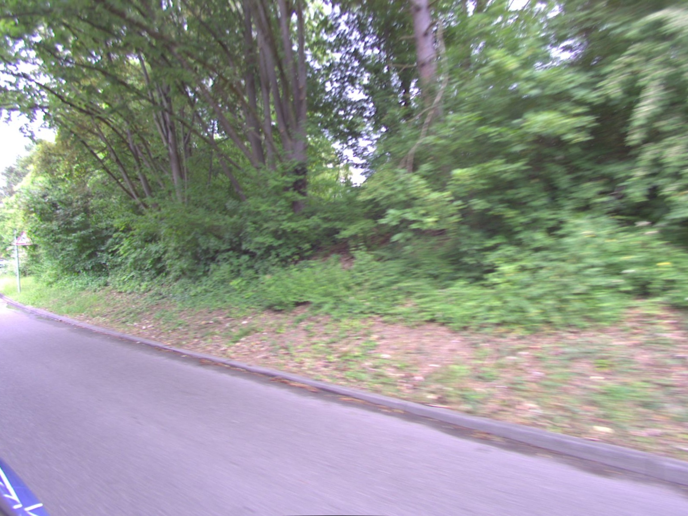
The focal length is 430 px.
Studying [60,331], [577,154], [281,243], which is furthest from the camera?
[60,331]

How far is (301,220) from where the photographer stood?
9.73m

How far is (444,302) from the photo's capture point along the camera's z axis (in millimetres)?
5852

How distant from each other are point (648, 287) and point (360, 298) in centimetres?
373

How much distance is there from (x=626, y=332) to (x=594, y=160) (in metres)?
2.63

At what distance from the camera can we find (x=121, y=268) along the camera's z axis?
16.4 m

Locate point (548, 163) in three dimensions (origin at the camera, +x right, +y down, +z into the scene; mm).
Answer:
(2872, -1291, 6073)

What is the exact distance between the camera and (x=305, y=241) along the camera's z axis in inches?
401

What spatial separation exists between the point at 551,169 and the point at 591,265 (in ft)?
4.73

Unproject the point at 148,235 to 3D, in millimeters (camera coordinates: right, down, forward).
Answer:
(-6308, -695, 13793)

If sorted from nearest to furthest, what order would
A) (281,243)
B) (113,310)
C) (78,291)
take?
1. (281,243)
2. (113,310)
3. (78,291)

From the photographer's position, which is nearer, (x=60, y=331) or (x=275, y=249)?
(x=275, y=249)

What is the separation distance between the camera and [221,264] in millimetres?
11067

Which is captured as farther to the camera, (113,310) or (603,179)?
(113,310)

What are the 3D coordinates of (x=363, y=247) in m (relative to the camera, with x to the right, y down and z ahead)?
(0.41, -0.21, 9.02)

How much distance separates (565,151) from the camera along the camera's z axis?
19.6ft

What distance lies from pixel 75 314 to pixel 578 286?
13.2 metres

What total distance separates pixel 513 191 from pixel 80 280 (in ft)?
56.3

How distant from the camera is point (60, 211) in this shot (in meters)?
16.6

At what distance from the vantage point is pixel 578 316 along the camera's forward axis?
4763mm

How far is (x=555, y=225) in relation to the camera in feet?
18.7

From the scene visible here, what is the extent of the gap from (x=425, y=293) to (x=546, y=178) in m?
2.28
